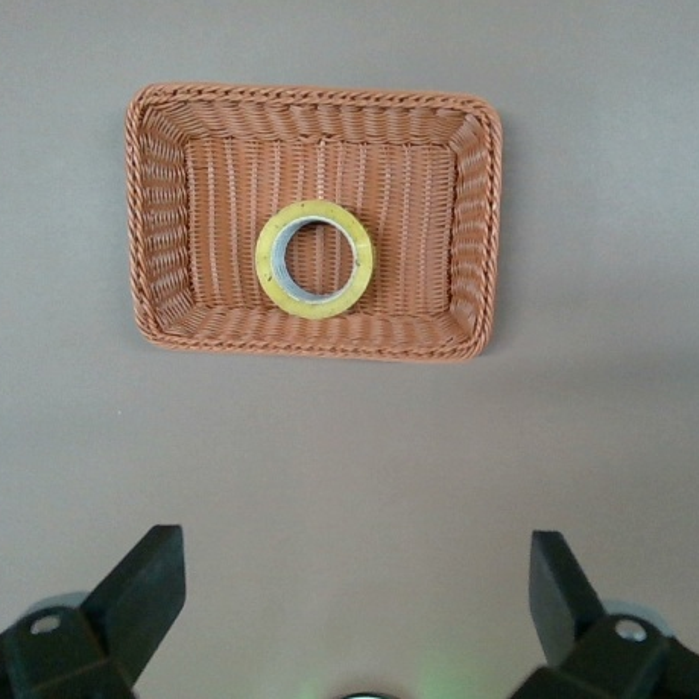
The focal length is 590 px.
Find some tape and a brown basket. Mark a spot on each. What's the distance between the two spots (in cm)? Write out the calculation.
Tape: pixel (287, 295), depth ~ 56.5 cm
Brown basket: pixel (219, 155), depth ~ 59.0 cm
Gap across the image ~ 16.1 cm
Depth gap = 59.0 - 56.5 = 2.5 cm
Distance = sqrt(gap across the image**2 + depth gap**2) = sqrt(16.1**2 + 2.5**2) = 16.3 cm
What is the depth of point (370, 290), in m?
0.615
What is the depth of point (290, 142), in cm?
58.7
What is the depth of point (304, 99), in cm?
52.8
